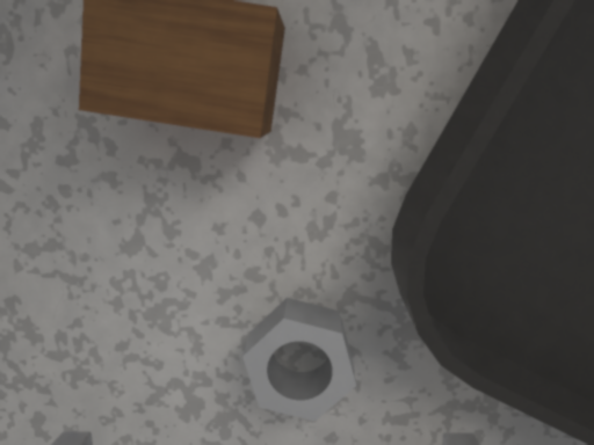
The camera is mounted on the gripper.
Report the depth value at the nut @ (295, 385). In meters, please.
about 0.195 meters
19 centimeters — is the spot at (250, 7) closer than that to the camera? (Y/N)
Y
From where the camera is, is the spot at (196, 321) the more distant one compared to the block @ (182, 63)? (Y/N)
Y
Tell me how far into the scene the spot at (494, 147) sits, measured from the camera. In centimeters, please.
about 17.8 centimeters
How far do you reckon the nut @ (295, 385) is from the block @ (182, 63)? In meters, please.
about 0.129 meters
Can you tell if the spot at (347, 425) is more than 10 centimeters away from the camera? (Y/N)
Y
